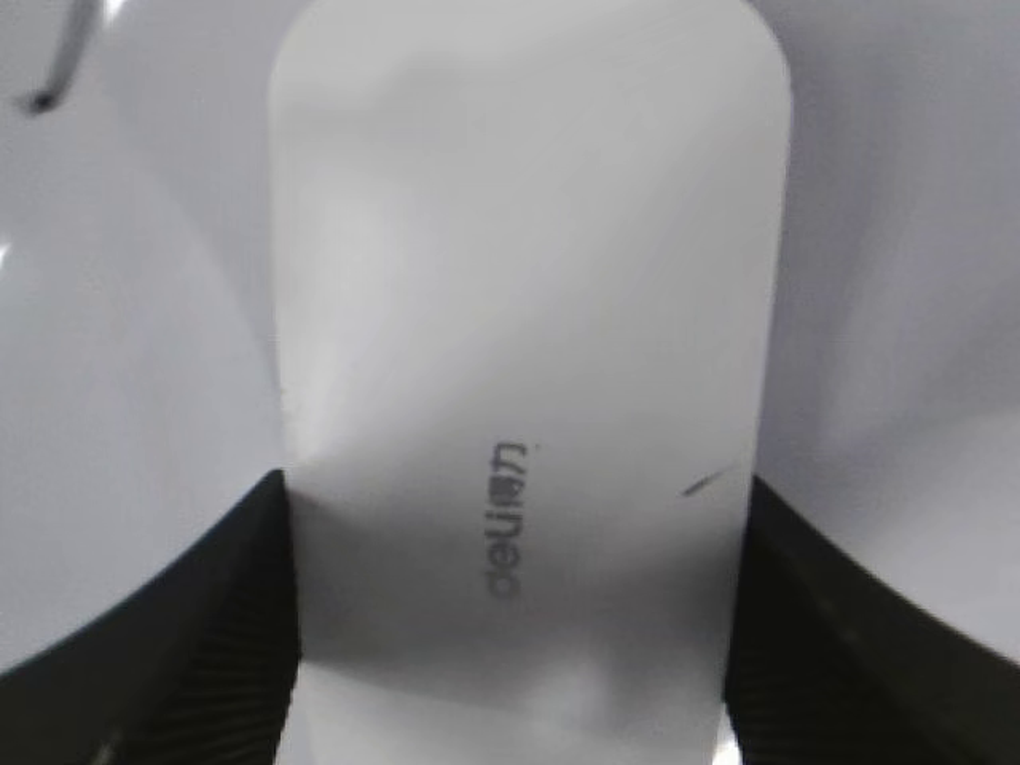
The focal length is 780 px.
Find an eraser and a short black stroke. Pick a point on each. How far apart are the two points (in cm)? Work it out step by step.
Eraser: pixel (526, 319), depth ≈ 9.2 cm
Short black stroke: pixel (54, 70), depth ≈ 12.4 cm
Gap across the image ≈ 8.4 cm
Depth gap = 12.4 − 9.2 = 3.2 cm
Distance = √(gap across the image² + depth gap²) = √(8.4² + 3.2²) = 9.0 cm
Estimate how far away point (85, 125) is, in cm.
12.6
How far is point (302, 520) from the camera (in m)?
0.104
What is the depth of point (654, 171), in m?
0.088
